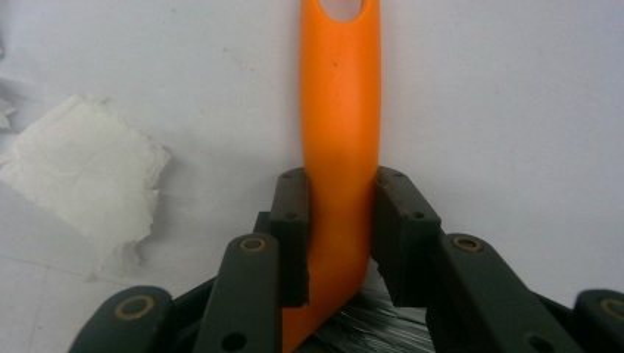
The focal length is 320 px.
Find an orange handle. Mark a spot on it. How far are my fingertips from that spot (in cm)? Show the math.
Where the fingertips would meet: pixel (336, 200), depth ~ 11.2 cm
Orange handle: pixel (340, 52), depth ~ 8.1 cm
Ahead = object depth - fingertip depth = 8.1 - 11.2 = -3.1 cm
Right of the fingertips ~ -0.1 cm
Down from the fingertips ~ -4.0 cm
Distance = sqrt(ahead**2 + right**2 + down**2) = sqrt((-3.1)**2 + (-0.1)**2 + (-4.0)**2) = 5.1 cm
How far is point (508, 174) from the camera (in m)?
0.108
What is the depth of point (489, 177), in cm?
10.8
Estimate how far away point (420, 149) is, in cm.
10.7
